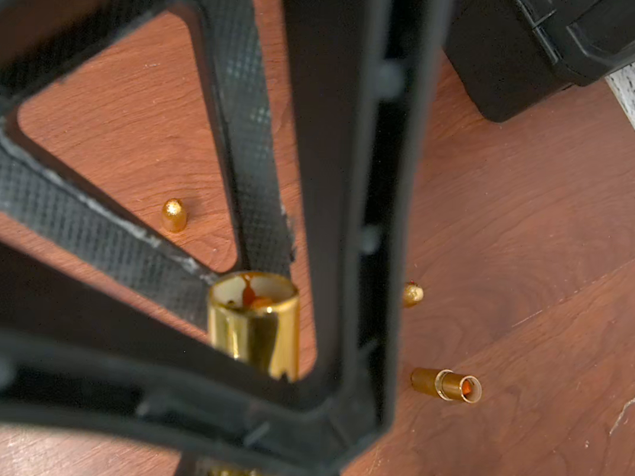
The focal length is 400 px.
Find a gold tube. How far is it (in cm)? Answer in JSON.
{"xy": [456, 388], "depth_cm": 27.4}
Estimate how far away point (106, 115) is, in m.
0.32
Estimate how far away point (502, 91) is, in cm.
36.1
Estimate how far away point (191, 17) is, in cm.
6.0
